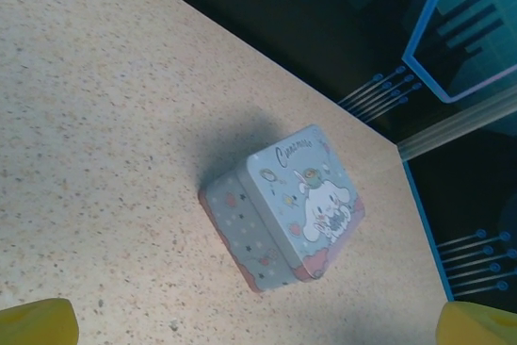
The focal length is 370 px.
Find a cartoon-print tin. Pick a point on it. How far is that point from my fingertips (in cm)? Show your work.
Where the fingertips would meet: pixel (255, 319), depth: about 9.3 cm
Cartoon-print tin: pixel (284, 212), depth: about 33.6 cm
Ahead = object depth - fingertip depth = 33.6 - 9.3 = 24.3 cm
Right of the fingertips: about 3.0 cm
Down from the fingertips: about -0.8 cm
Total distance = sqrt(ahead^2 + right^2 + down^2) = sqrt(24.3^2 + 3.0^2 + (-0.8)^2) = 24.5 cm
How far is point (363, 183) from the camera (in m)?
0.670
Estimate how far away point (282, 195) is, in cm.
34.2
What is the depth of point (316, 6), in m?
0.560
